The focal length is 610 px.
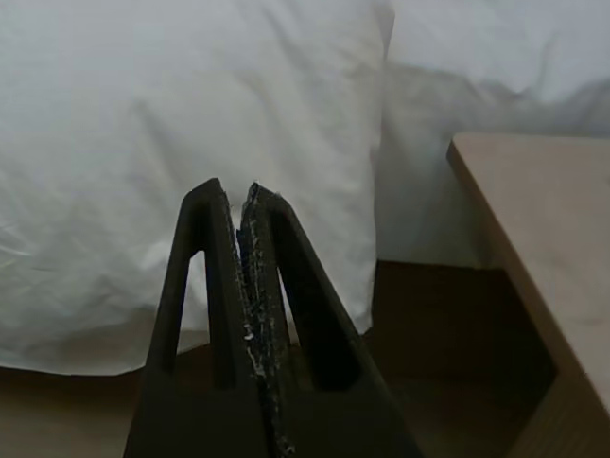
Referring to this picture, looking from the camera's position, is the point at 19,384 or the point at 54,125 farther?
the point at 19,384

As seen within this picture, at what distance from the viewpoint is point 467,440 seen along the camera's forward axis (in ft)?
2.939

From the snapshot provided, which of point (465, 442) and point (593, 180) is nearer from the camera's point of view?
point (593, 180)

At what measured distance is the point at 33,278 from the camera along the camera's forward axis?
1.565 ft

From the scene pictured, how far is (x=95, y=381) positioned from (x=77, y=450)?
0.106 m

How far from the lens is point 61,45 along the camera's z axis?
0.462 meters

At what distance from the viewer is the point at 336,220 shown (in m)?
0.503

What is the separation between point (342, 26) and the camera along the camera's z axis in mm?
493

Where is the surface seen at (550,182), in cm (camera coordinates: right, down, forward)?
(18.8, -3.7, 51.7)

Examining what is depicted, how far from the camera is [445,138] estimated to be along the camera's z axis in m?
0.592

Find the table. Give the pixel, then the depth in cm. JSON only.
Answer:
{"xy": [608, 286], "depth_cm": 43.0}

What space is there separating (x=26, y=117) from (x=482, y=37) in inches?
15.97

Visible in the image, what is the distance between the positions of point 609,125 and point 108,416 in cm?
66.3

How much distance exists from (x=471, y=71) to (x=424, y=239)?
173 millimetres

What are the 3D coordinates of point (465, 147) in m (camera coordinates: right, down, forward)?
(0.130, -0.068, 0.538)

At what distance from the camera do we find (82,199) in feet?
1.504

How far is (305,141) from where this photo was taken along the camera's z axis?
48.9cm
